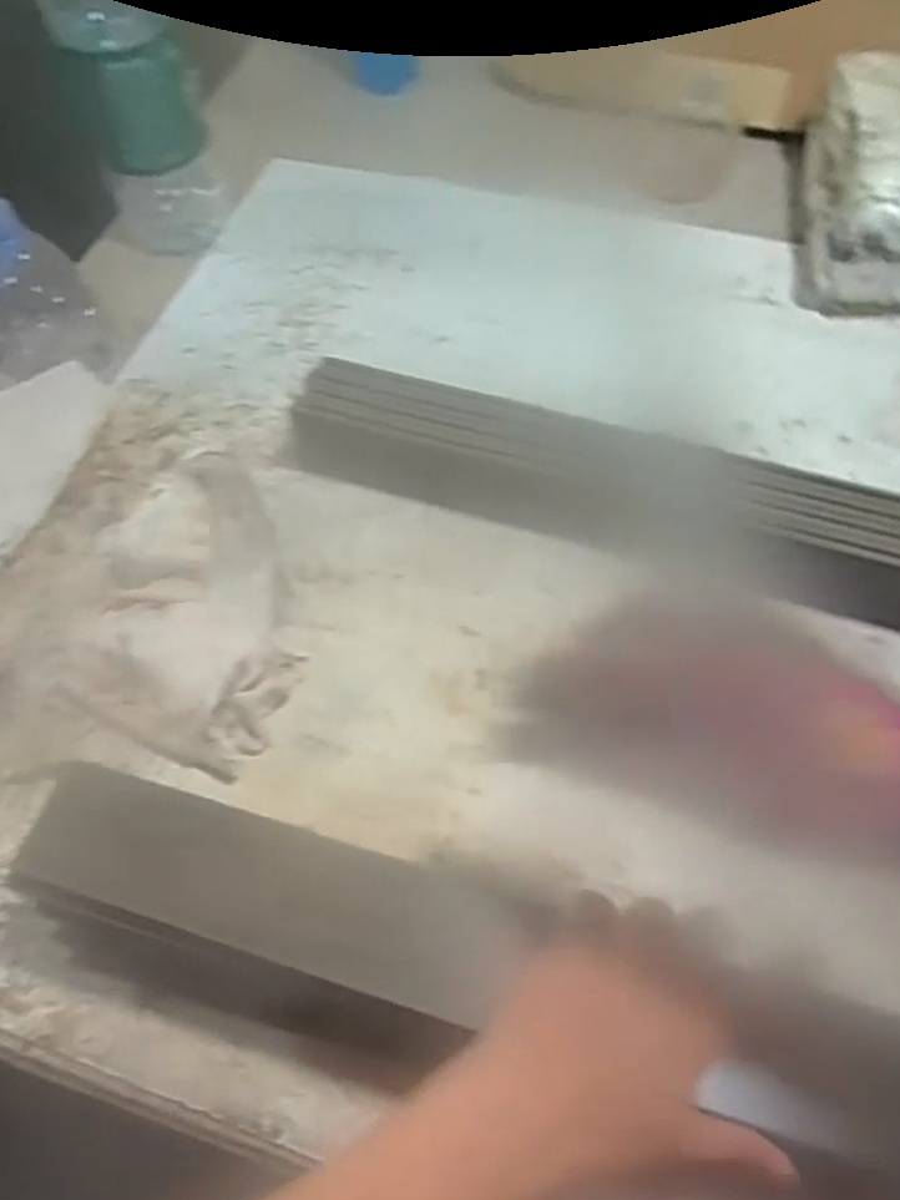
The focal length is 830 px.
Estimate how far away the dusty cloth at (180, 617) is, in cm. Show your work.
Opposite edges: (243, 462), (123, 737)
Actual size ≈ 20.3 cm
Apparent size = √((243 - 123)² + (737 - 462)²) = 300 px
Depth = focal length · actual size / apparent size = 830 · 20.3 / 300 = 56.2 cm
